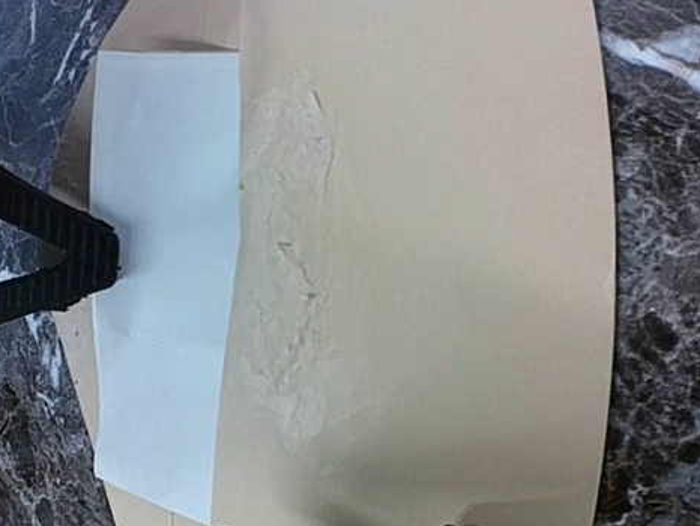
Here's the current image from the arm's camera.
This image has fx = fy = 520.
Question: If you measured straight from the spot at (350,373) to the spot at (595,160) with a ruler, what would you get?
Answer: 0.065 m

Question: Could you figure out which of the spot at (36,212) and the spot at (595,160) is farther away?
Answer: The spot at (36,212)

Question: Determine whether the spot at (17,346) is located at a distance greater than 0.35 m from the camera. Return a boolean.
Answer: False

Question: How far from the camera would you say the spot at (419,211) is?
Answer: 0.104 m

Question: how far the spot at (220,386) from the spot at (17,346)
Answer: 0.127 m

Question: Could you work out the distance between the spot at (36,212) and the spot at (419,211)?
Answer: 0.097 m

